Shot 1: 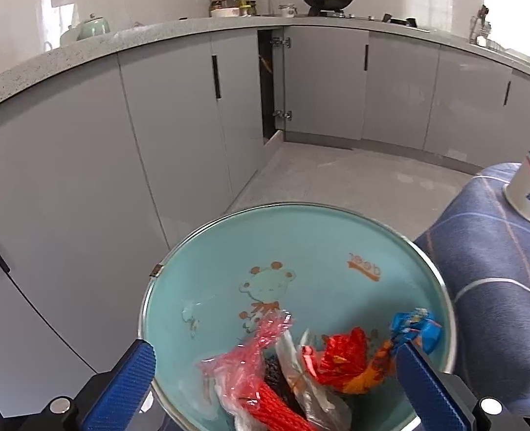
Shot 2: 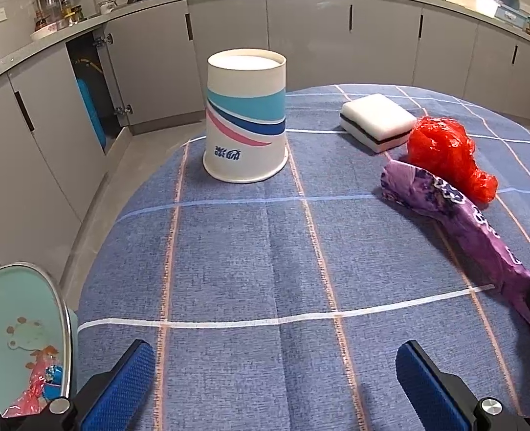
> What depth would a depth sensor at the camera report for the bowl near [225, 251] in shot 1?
279 mm
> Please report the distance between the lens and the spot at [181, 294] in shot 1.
239 mm
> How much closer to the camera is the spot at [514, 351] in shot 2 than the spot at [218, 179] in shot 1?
932 mm
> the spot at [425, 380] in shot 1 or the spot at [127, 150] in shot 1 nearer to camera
The spot at [425, 380] in shot 1
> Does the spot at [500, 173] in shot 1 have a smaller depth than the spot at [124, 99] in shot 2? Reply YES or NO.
YES
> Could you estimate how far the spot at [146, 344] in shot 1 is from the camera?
102 mm
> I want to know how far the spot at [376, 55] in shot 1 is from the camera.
1354 mm
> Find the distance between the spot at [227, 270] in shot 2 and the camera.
167 mm
